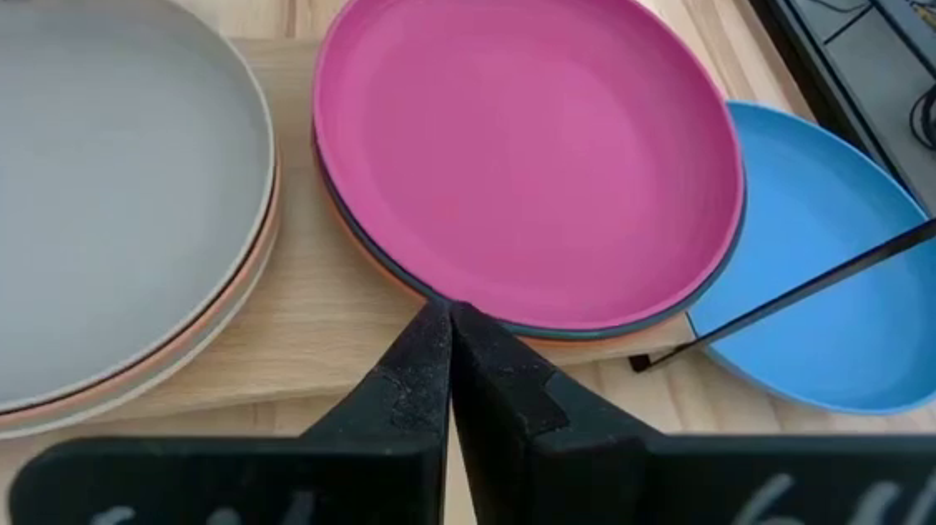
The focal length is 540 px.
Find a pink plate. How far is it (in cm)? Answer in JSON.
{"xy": [521, 125], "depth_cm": 25.8}
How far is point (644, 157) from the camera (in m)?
0.260
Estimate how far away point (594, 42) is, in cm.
27.7
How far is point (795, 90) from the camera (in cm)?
41.3
